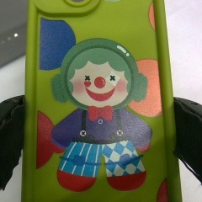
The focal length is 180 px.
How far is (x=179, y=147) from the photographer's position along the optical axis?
84mm

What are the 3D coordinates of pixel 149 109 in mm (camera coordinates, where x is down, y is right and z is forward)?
(4, 22, 89)

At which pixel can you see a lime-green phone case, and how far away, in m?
(100, 104), 0.088 m

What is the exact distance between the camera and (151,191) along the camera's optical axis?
0.281 ft

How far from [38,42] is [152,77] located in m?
0.059

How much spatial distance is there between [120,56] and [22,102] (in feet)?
0.172

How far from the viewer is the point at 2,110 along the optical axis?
7.3 centimetres

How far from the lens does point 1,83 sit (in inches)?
6.60

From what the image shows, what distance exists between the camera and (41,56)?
3.47 inches

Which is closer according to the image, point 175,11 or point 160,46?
point 160,46

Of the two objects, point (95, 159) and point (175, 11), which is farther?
point (175, 11)

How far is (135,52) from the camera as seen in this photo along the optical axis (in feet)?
0.307

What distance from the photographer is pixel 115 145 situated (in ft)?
0.279

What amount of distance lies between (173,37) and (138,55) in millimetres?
144

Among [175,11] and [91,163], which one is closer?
[91,163]

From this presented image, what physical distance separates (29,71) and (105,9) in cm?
5.1

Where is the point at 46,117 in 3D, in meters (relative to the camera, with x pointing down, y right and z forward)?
(0.008, -0.026, 0.084)

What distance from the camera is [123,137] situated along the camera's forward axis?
8.6 cm
